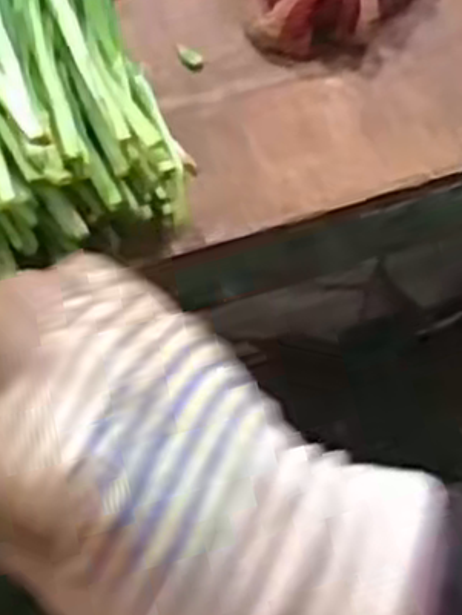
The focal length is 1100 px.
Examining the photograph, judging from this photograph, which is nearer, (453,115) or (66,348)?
(66,348)

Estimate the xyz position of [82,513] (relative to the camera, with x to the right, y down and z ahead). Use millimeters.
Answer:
(-36, 49, 269)

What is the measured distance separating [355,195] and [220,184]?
0.06m

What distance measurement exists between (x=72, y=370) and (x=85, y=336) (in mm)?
11

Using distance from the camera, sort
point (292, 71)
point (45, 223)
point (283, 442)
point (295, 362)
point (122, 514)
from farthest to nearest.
point (295, 362) → point (292, 71) → point (45, 223) → point (283, 442) → point (122, 514)

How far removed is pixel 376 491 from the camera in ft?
1.02

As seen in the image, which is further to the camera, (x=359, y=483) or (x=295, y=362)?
(x=295, y=362)

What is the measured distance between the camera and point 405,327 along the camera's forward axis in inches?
34.08

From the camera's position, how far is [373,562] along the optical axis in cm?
29.6

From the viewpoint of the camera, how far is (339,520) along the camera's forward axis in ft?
0.99

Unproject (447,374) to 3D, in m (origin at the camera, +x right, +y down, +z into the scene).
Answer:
(0.159, 0.048, 0.835)

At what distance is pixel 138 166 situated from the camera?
0.41m

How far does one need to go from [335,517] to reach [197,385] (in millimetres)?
50

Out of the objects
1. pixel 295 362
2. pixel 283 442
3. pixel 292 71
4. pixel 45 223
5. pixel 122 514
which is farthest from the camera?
pixel 295 362

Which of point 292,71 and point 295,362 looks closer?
point 292,71

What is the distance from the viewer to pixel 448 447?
82.9cm

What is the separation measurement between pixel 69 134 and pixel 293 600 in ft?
0.61

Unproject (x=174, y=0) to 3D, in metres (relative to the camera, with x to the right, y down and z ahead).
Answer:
(-0.027, -0.148, 0.521)

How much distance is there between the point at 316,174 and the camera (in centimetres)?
48.2

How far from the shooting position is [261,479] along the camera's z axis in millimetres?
295

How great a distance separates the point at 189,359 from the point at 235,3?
269 millimetres

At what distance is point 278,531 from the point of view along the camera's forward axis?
29.2cm

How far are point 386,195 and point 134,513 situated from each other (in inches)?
9.78
